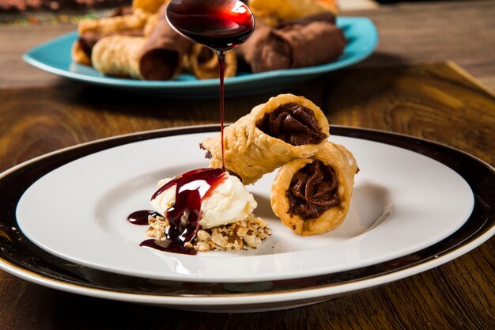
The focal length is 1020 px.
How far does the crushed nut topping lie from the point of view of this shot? 525 mm
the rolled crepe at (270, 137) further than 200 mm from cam yep
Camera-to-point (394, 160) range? 589 mm
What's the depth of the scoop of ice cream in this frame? 530 mm
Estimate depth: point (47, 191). 553 mm
